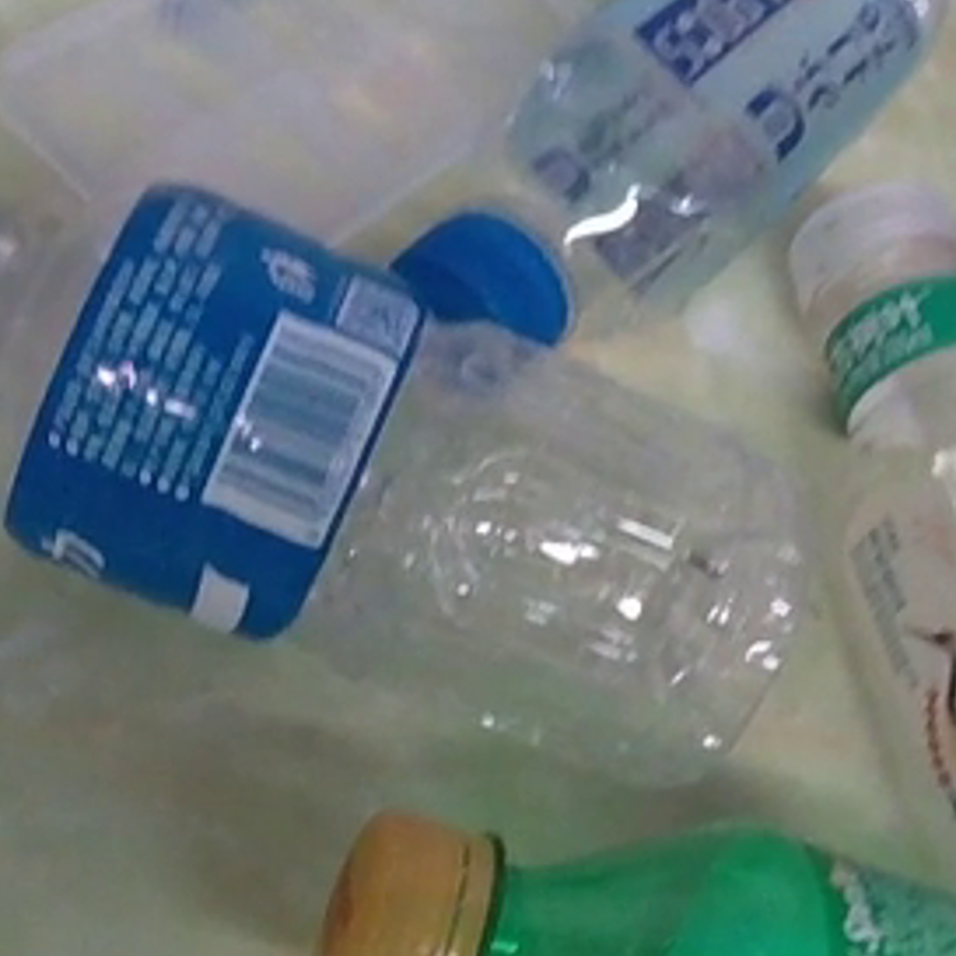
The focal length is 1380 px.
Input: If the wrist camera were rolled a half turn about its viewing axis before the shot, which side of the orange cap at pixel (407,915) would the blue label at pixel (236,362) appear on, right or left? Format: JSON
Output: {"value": "right"}
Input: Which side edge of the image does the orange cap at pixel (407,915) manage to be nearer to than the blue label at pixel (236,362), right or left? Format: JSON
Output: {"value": "right"}
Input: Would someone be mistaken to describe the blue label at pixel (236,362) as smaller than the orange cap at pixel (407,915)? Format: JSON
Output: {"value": "yes"}
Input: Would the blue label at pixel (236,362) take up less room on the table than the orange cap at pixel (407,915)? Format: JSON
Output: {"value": "no"}
